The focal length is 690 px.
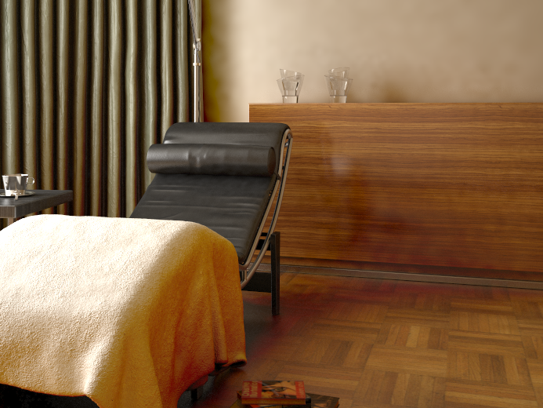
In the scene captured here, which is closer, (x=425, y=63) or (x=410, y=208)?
(x=410, y=208)

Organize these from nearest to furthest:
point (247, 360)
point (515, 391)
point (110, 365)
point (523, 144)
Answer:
point (110, 365) → point (515, 391) → point (247, 360) → point (523, 144)

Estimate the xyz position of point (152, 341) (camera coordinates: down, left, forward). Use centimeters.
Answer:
(34, 30, 178)

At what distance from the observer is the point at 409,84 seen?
3.87m

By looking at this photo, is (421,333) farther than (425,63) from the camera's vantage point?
No

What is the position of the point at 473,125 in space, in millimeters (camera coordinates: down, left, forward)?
(-386, -990, 3386)

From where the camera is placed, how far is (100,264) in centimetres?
186

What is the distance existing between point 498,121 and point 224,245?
5.66 ft

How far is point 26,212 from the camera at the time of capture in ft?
8.12

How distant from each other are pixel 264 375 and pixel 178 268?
22.9 inches

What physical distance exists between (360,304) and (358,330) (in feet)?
1.26

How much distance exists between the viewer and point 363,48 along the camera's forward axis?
391 centimetres

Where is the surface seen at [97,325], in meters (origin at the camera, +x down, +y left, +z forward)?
(0.28, 0.41, 1.68)

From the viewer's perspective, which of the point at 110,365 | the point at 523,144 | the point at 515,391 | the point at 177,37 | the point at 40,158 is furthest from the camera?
the point at 177,37

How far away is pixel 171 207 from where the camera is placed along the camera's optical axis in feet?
9.55

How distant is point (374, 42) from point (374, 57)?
0.28 feet

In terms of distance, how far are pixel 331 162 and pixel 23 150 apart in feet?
5.20

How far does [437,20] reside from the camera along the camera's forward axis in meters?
3.78

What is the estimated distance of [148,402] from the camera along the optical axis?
1698 millimetres

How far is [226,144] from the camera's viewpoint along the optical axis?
2.98 m

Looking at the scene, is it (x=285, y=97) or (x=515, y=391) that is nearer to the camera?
(x=515, y=391)

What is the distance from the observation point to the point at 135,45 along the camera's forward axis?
12.3 ft

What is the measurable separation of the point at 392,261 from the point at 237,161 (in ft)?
3.63
